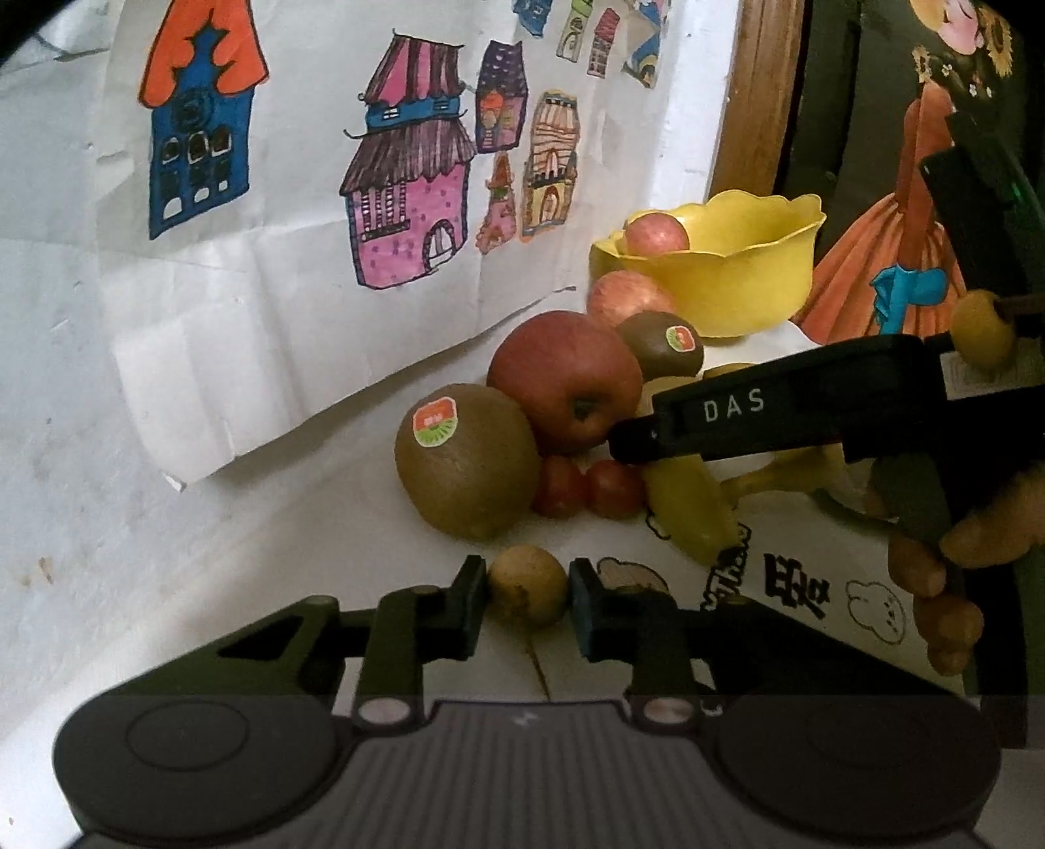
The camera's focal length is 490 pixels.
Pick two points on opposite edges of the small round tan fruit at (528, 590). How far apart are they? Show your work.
Real size: about 2.6 cm
Edge pixels: (524, 544), (533, 629)
Size in the image = sqrt((533 - 524)^2 + (629 - 544)^2) = 85 px
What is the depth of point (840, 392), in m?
0.106
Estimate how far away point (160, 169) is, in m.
0.087
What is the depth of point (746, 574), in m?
0.197
